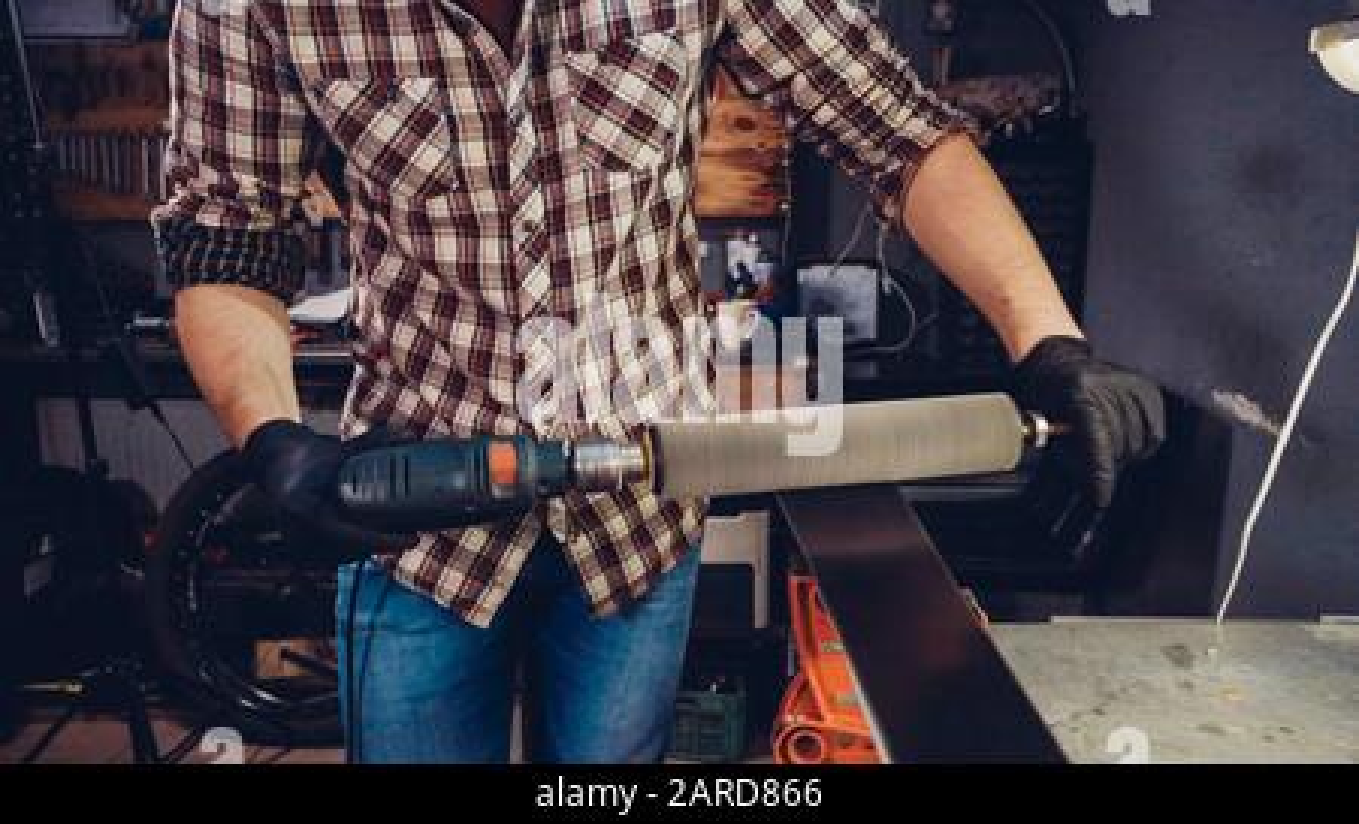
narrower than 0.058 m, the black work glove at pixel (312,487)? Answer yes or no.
No.
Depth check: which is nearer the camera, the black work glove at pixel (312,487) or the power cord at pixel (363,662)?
The black work glove.
